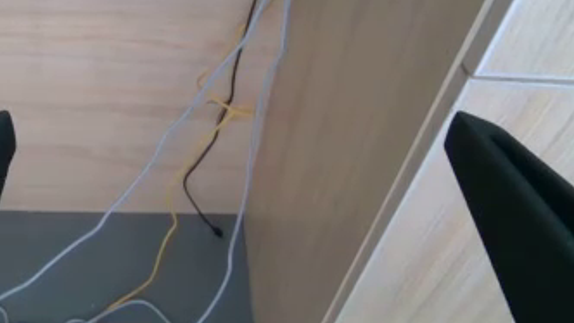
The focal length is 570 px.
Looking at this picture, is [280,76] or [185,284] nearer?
[280,76]

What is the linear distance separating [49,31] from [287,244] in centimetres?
51.3

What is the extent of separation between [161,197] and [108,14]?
456 millimetres

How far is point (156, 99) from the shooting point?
1054 mm

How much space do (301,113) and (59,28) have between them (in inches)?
16.45

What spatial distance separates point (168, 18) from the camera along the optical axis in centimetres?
93.5

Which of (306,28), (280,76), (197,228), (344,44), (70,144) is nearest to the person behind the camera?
(344,44)

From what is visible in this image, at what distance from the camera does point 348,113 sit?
26.80 inches

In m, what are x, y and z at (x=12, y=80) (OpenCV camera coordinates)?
(-0.477, -0.141, 0.977)

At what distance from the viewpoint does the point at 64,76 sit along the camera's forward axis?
38.96 inches

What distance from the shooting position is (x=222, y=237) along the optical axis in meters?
1.261

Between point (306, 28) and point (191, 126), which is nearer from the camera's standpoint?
point (306, 28)

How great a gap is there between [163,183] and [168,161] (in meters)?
0.070

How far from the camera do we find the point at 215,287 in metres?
1.189

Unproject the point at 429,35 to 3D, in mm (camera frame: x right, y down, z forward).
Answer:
(111, -101, 499)

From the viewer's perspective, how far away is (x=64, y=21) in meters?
0.911

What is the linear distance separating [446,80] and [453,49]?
0.080ft

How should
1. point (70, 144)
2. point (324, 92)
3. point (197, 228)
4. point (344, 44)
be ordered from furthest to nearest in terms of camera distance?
point (197, 228) > point (70, 144) > point (324, 92) > point (344, 44)

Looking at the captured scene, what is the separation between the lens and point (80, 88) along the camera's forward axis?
1014mm

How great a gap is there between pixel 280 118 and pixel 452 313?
412mm

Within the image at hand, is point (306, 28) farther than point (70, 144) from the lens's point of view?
No

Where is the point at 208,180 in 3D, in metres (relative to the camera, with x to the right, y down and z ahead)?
(-0.164, 0.041, 1.217)

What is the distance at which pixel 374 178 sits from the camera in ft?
1.965
